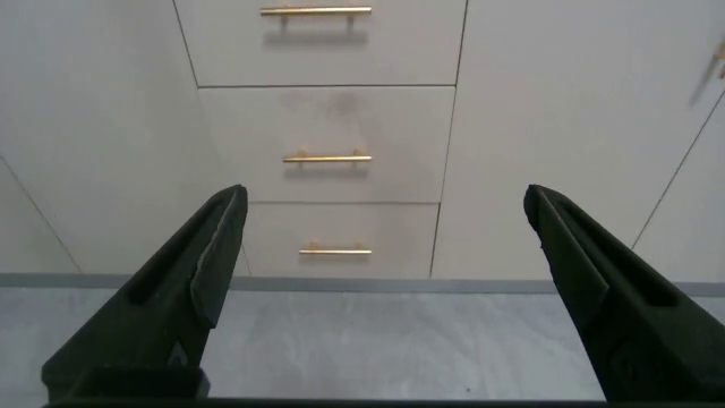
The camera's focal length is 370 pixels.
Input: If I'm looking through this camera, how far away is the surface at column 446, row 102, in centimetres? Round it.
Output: 56 cm
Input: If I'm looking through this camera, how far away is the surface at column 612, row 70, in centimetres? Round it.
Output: 53 cm
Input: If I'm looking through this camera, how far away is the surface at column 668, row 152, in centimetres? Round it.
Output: 61 cm
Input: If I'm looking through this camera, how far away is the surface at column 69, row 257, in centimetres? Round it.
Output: 83 cm
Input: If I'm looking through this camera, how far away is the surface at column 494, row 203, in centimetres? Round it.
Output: 67 cm
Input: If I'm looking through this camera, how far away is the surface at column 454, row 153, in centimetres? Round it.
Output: 61 cm
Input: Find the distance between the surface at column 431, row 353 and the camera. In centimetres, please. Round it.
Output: 77 cm
